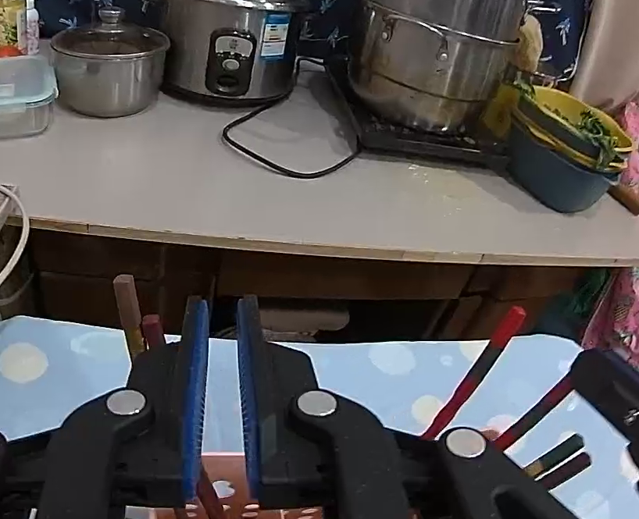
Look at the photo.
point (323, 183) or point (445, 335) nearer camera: point (323, 183)
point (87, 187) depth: 51.4 cm
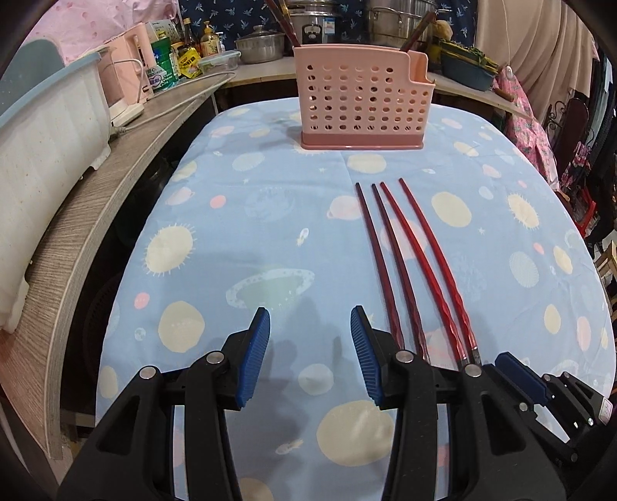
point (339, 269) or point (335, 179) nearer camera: point (339, 269)
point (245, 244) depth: 22.0 cm
